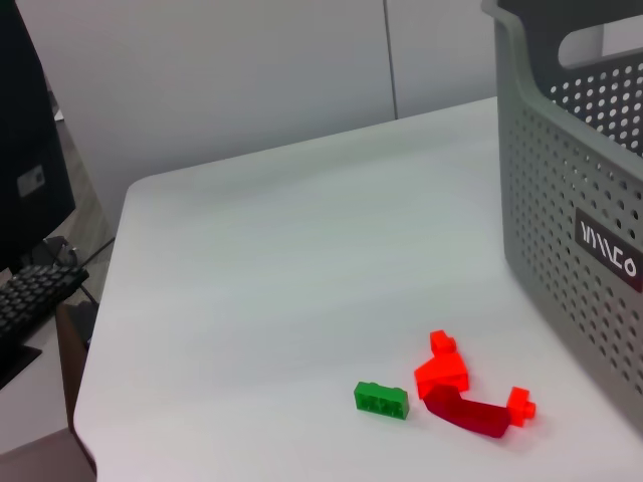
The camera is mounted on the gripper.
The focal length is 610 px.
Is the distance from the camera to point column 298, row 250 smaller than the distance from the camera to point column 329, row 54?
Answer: Yes.
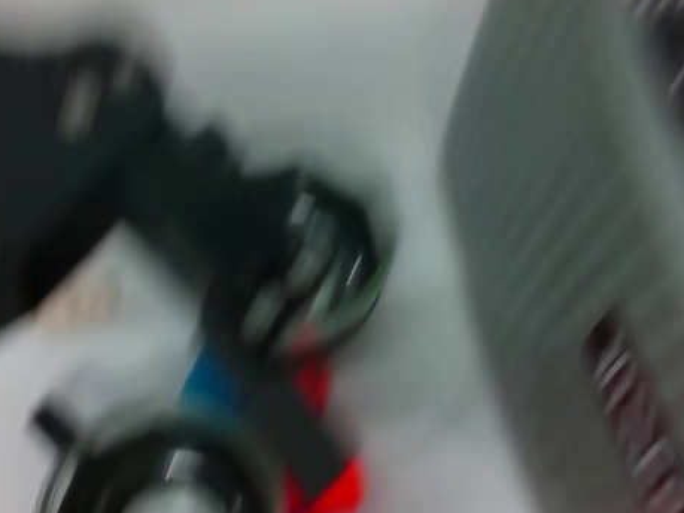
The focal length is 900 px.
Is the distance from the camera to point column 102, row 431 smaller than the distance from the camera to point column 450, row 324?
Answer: Yes.
